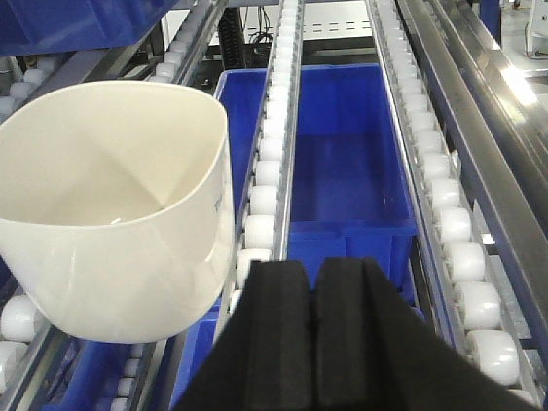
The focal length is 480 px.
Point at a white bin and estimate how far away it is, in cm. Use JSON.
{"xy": [107, 216], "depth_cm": 37.3}
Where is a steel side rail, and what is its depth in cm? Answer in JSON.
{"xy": [507, 139], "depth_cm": 41.9}
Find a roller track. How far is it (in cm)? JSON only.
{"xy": [262, 188], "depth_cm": 41.4}
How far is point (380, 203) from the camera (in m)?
0.920
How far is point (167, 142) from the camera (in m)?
0.356
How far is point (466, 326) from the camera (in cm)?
30.3
